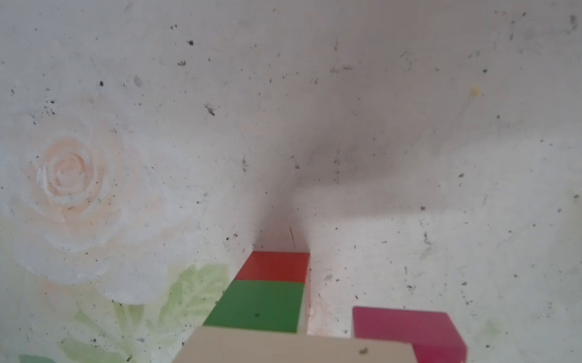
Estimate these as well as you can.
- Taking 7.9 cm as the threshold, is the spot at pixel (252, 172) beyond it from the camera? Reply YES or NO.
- YES
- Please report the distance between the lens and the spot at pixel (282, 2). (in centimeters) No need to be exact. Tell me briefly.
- The camera is separated from the spot at pixel (282, 2) by 17 cm.
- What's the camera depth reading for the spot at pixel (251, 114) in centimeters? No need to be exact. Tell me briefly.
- From the viewpoint of this photo, the spot at pixel (251, 114) is 18 cm away.
